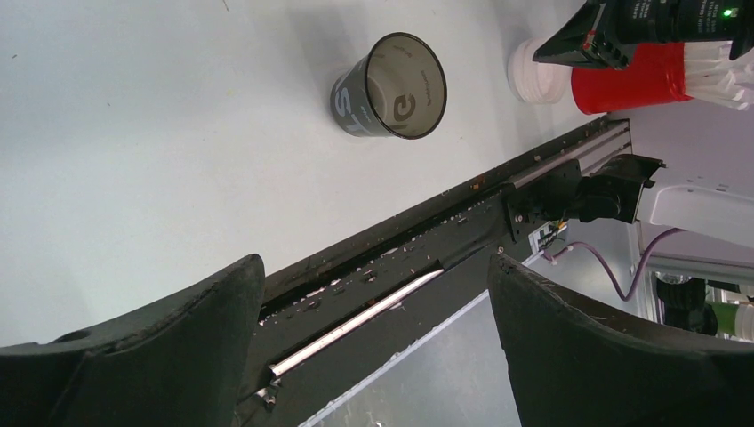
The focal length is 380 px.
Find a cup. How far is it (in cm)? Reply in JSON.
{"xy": [389, 97], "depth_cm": 39.8}
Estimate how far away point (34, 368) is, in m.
0.050
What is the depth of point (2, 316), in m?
0.256
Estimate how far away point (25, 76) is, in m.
0.256
